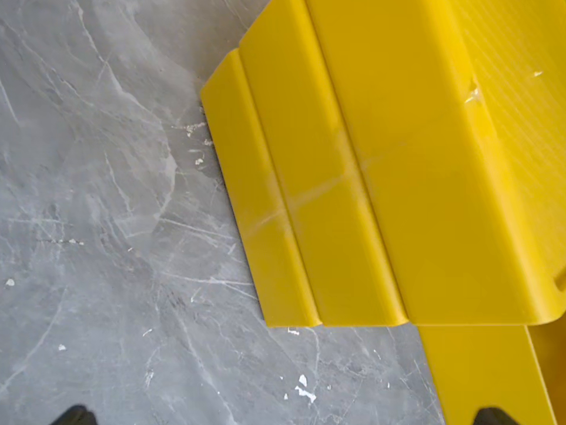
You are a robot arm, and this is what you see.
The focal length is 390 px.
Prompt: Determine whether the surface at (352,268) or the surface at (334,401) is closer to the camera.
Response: the surface at (352,268)

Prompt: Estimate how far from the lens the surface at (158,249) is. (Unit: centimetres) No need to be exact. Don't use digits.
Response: thirty-one centimetres

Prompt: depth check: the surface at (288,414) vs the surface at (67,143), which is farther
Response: the surface at (288,414)

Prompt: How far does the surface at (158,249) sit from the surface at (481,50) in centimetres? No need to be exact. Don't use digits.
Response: twenty-four centimetres

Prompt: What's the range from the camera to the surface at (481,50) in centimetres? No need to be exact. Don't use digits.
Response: nineteen centimetres

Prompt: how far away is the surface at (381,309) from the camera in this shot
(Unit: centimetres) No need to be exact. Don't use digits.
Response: twenty-three centimetres

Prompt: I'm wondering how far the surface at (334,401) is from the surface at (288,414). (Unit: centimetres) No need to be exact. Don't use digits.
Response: five centimetres

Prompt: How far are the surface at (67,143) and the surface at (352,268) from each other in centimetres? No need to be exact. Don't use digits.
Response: twenty-two centimetres

